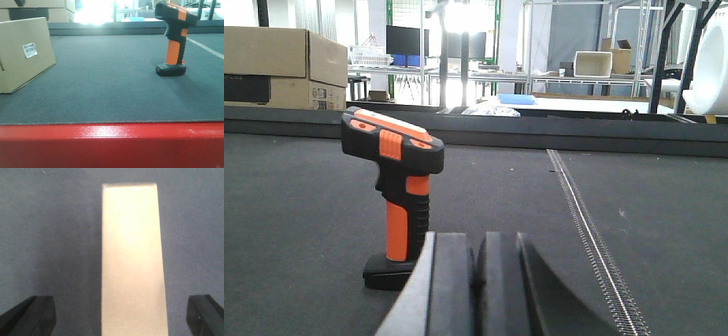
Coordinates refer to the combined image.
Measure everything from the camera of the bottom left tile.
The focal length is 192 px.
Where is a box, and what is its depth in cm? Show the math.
Pixel: (132, 265)
Edge pixels: (101, 268), (162, 268)
Apparent size = 162 - 101 = 61 px
True size: about 5.0 cm
Depth = focal length * true size / apparent size = 192 * 5.0 / 61 = 15.7 cm
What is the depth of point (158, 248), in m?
0.164
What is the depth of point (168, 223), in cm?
32.8
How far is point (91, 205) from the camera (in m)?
0.306
